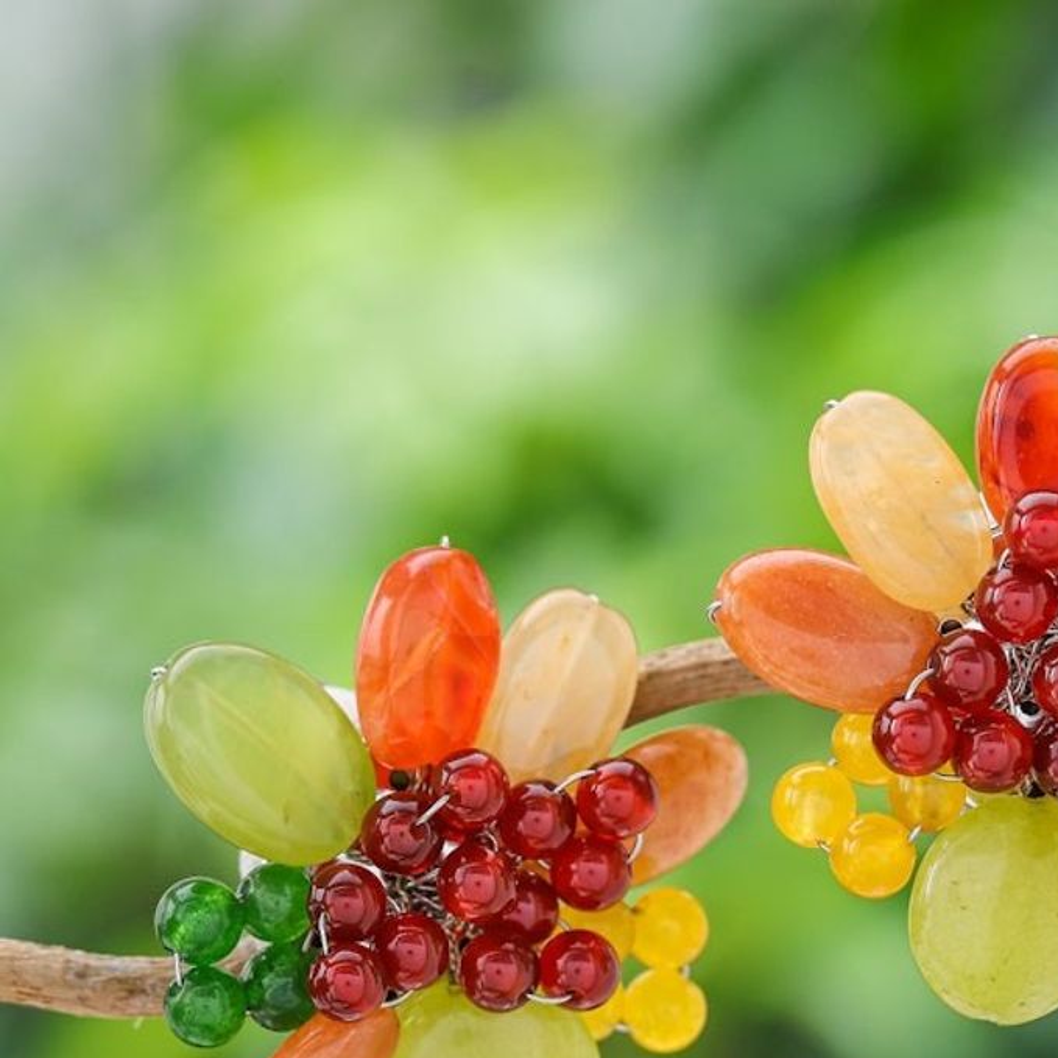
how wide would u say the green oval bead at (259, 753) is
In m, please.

0.010

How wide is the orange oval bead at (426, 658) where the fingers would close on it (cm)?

0.8

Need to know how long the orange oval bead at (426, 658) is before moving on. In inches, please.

0.5

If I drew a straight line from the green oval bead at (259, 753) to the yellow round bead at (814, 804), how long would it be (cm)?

3.1

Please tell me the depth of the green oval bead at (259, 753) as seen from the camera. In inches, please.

7.2

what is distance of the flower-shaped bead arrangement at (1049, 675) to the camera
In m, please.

0.185

